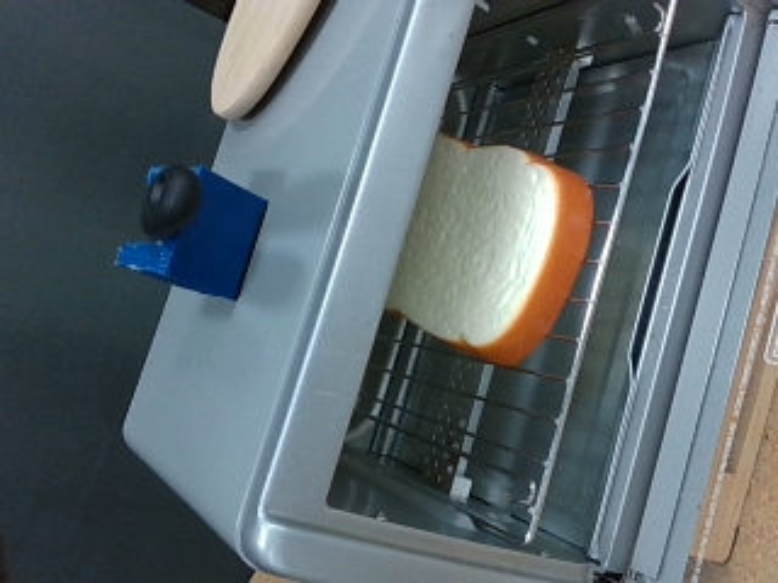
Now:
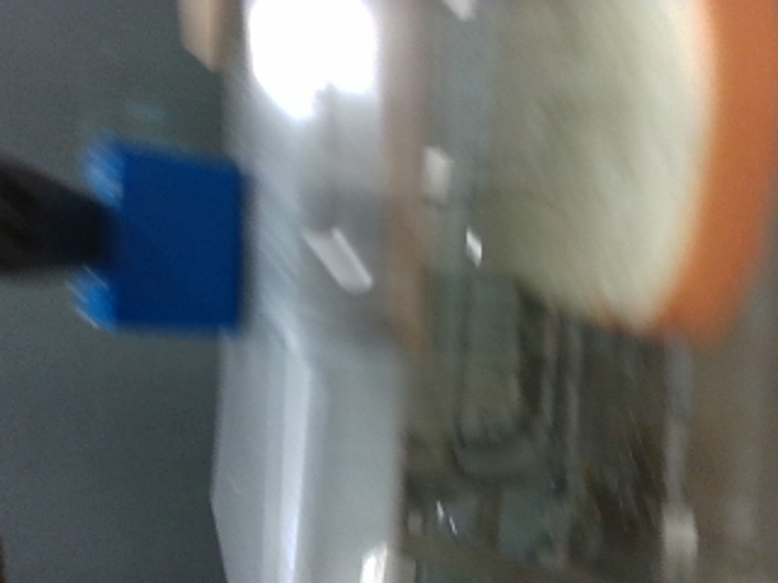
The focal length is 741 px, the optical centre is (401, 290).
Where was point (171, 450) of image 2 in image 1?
[36, 394]
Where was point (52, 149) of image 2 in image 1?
[19, 115]
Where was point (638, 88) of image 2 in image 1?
[510, 225]
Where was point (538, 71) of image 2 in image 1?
[450, 191]
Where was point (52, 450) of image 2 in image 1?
out of view
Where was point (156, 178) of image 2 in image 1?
[217, 197]
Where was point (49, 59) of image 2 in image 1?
[43, 44]
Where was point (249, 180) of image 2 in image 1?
[270, 212]
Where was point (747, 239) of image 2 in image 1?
[548, 320]
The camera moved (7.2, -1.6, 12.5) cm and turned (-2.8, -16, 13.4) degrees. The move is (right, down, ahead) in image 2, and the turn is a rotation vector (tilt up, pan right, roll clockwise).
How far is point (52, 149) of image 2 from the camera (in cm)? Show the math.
Match in image 1: (19, 115)
Lens distortion: small
Without the rotation = (19, 115) rotated by (2.8, 16, -13.4) degrees = (219, 159)
Shift in x = 219 - 52 = 167 px
Pixels from centre = 219 - 401 = -182 px
Depth = (focal length * move right - pixels from centre * move ahead) / shift = (741 * 7.2 - (-182) * 12.5) / 167 = (5335.2 - (-2275)) / 167 = 7610.2 / 167 = 45.6 cm
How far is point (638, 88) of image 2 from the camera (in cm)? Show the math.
Match in image 1: (510, 225)
Lens distortion: small
Without the rotation = (510, 225) rotated by (2.8, 16, -13.4) degrees = (711, 130)
Shift in x = 711 - 638 = 73 px
Pixels from centre = 711 - 401 = 310 px
Depth = (focal length * move right - pixels from centre * move ahead) / shift = (741 * 7.2 - 310 * 12.5) / 73 = (5335.2 - 3875) / 73 = 1460.2 / 73 = 20.0 cm
